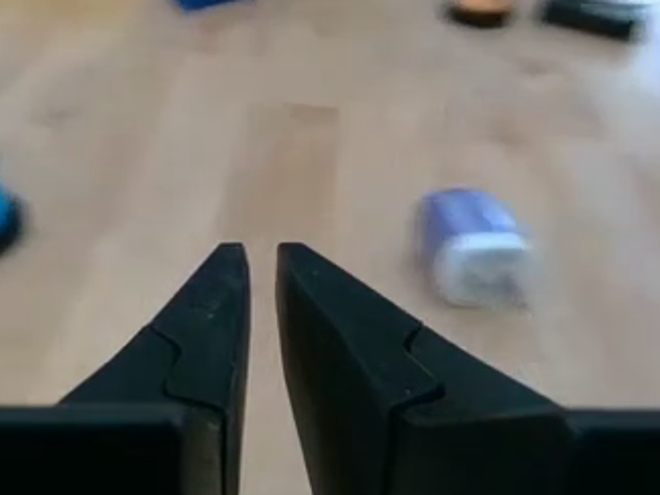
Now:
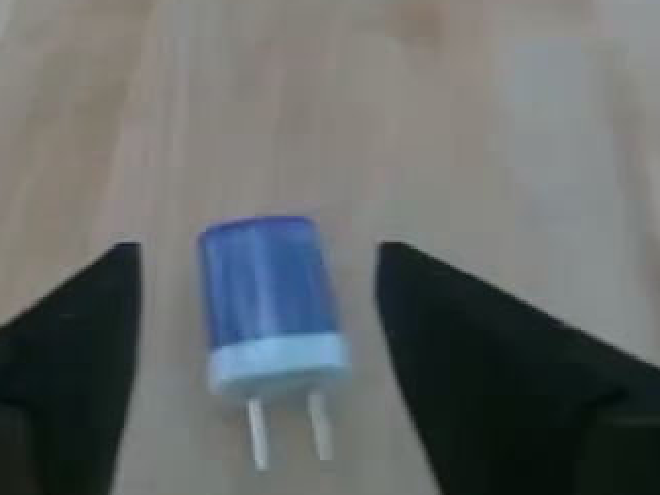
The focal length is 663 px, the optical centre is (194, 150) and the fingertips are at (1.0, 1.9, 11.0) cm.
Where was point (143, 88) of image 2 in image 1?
[343, 159]
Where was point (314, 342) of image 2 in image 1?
[502, 235]
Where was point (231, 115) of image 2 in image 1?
[401, 173]
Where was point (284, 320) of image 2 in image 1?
[484, 225]
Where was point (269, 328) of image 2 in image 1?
[478, 227]
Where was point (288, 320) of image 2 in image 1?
[486, 226]
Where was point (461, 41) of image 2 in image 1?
[534, 149]
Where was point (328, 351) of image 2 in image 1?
[513, 239]
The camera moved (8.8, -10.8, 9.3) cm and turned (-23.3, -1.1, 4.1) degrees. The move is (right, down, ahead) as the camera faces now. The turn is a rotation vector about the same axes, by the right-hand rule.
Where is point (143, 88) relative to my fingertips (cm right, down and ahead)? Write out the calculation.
Same point in image 1: (343, 159)
Lens distortion: small
Without the rotation = (343, 159) rotated by (23.3, 1.1, -4.1) degrees = (360, -138)
Disparity in y = -138 − 88 = -226 px
Pixels from centre = -138 − 150 = -288 px
Depth = (focal length × move down − pixels from centre × move ahead) / disparity = (663 × (-10.8) − (-288) × 9.3) / (-226) = (-7160.4 − (-2678.4)) / (-226) = -4482 / (-226) = 19.8 cm
Right of the camera = (x − centre x) × depth / focal length = (143 − 194) × 19.8 / 663 = -1.5 cm
Down from the camera = (y − centre y) × depth / focal length = (88 − 150) × 19.8 / 663 = -1.9 cm
From the fingertips = (right, down, depth) − fingertips = (-1.5, -1.9, 19.8) − (1.0, 1.9, 11.0) = (-2.5, -3.8, 8.8) cm
Between the fingers? no
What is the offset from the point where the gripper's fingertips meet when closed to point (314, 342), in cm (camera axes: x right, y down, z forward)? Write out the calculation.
Same point in image 1: (502, 235)
Lens distortion: small
Without the rotation = (502, 235) rotated by (23.3, 1.1, -4.1) degrees = (526, -65)
Disparity in y = -65 − 342 = -407 px
Pixels from centre = -65 − 150 = -215 px
Depth = (focal length × move down − pixels from centre × move ahead) / disparity = (663 × (-10.8) − (-215) × 9.3) / (-407) = (-7160.4 − (-1999.5)) / (-407) = -5160.9 / (-407) = 12.7 cm
Right of the camera = (x − centre x) × depth / focal length = (314 − 194) × 12.7 / 663 = 2.3 cm
Down from the camera = (y − centre y) × depth / focal length = (342 − 150) × 12.7 / 663 = 3.7 cm
From the fingertips = (right, down, depth) − fingertips = (2.3, 3.7, 12.7) − (1.0, 1.9, 11.0) = (1.3, 1.8, 1.7) cm
Between the fingers? no
